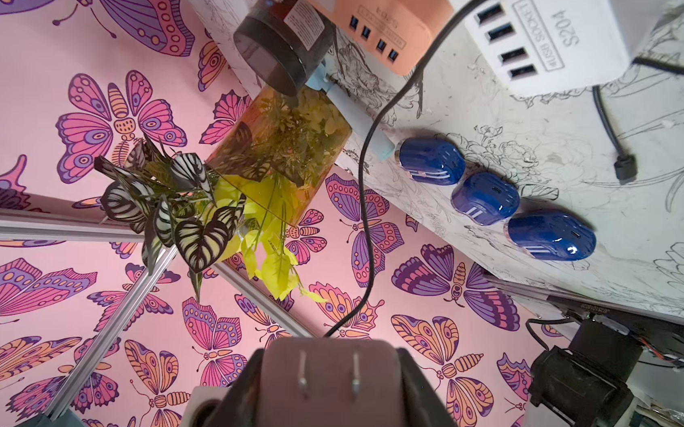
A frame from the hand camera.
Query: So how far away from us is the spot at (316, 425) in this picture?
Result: 6.8 centimeters
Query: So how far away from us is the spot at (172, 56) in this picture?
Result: 46.0 centimeters
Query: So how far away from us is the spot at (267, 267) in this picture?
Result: 37.7 centimeters
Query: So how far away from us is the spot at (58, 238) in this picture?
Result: 42.7 centimeters
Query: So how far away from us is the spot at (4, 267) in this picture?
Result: 41.9 centimeters
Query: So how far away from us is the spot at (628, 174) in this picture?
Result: 17.8 centimeters
